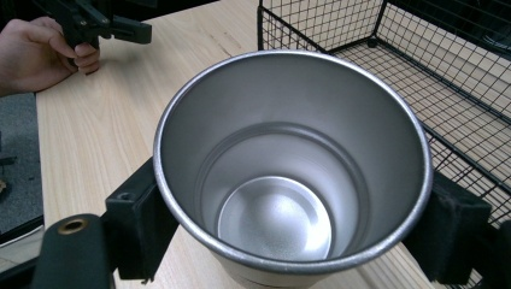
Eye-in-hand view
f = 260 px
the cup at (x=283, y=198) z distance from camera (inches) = 5.0
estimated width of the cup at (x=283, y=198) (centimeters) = 6.7
